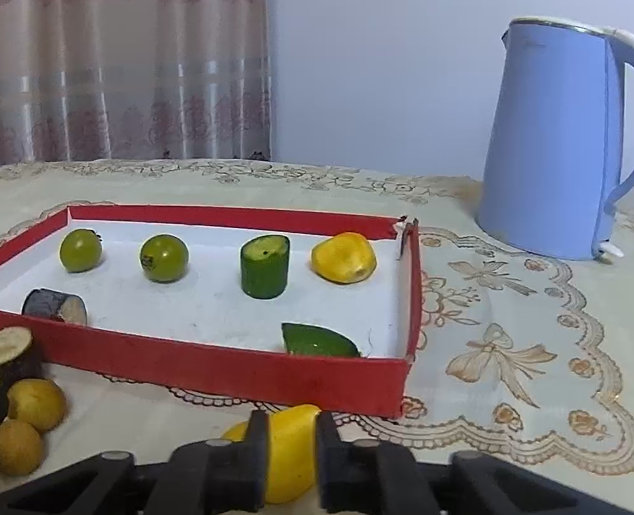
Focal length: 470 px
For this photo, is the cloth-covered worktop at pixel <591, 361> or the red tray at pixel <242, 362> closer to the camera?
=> The red tray.
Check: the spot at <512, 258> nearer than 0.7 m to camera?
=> Yes.
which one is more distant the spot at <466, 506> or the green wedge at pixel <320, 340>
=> The green wedge at pixel <320, 340>.
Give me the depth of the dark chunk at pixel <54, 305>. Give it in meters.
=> Approx. 0.24 m.
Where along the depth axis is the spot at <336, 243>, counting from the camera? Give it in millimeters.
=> Approx. 341 mm.
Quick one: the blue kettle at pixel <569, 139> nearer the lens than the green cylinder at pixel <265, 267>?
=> No.
